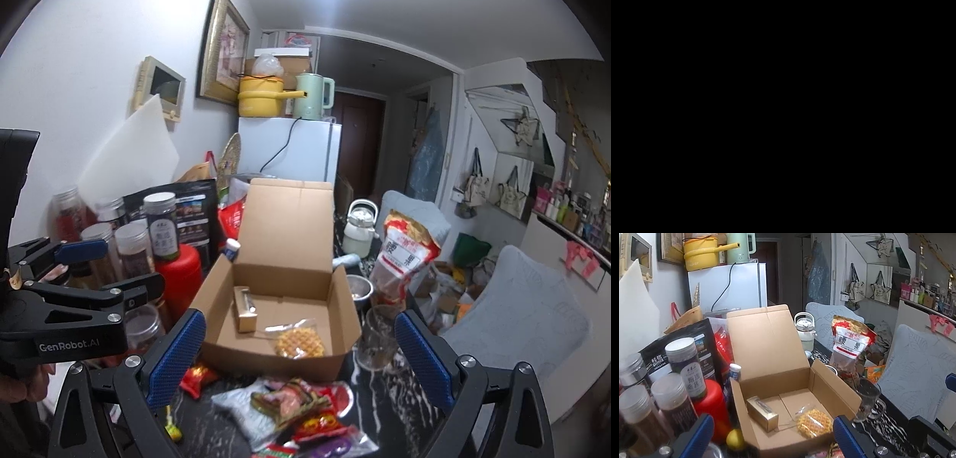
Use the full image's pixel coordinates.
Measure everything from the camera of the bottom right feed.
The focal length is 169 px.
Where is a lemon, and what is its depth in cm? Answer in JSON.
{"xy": [736, 438], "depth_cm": 35.6}
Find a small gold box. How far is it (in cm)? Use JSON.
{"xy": [763, 413], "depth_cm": 42.5}
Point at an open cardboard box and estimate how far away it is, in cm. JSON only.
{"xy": [838, 392], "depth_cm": 41.4}
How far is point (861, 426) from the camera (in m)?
0.420
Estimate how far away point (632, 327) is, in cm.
31.5
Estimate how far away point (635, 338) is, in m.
0.323
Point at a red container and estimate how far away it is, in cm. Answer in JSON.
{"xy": [712, 403], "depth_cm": 32.8}
